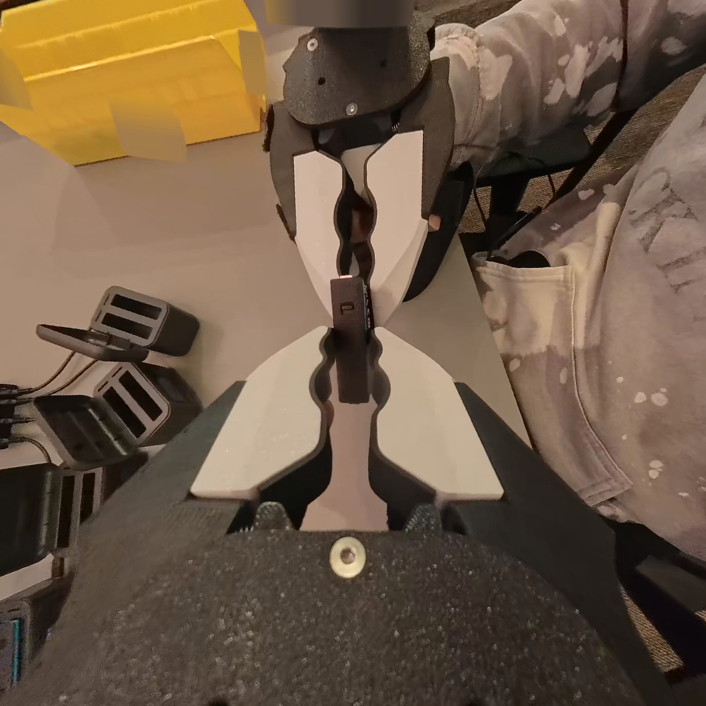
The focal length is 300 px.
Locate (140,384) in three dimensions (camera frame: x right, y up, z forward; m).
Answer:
(-0.189, -0.028, 0.263)

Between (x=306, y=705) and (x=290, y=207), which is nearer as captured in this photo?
(x=306, y=705)

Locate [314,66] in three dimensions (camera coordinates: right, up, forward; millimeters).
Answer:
(-19, 141, 145)

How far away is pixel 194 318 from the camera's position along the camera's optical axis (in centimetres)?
31.5

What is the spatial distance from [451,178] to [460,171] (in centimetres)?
1.2

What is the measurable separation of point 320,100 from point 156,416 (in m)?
0.266

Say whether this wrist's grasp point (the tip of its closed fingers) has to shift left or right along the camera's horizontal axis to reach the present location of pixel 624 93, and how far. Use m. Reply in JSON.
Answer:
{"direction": "right", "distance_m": 0.236}

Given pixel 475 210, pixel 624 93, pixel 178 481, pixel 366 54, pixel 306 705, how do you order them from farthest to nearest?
pixel 475 210 > pixel 624 93 > pixel 366 54 > pixel 178 481 > pixel 306 705

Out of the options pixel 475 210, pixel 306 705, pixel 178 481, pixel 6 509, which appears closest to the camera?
pixel 306 705

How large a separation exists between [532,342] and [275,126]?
25.9 centimetres

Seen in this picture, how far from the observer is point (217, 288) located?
1.085 feet

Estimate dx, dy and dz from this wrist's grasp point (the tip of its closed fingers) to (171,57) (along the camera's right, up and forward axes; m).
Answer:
(-0.169, 0.268, 0.135)

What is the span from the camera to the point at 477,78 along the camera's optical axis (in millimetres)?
213

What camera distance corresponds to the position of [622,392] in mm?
216

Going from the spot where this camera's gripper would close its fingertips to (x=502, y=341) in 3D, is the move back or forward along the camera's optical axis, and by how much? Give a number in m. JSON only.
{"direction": "forward", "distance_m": 0.153}

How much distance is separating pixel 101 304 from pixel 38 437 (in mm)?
173

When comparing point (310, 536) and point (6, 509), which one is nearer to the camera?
point (310, 536)

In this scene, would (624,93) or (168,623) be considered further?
(624,93)

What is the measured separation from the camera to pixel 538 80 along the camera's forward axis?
0.745ft

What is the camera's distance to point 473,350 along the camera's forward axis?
0.920ft

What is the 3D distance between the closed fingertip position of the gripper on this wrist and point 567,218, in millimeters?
307

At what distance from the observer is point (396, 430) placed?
7.8 cm

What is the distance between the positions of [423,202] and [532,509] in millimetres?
124

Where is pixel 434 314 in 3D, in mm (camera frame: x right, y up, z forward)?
(81, 38, 292)

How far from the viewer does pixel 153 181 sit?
0.374 meters

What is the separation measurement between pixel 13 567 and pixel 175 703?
32.2 centimetres

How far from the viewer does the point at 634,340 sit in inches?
8.28
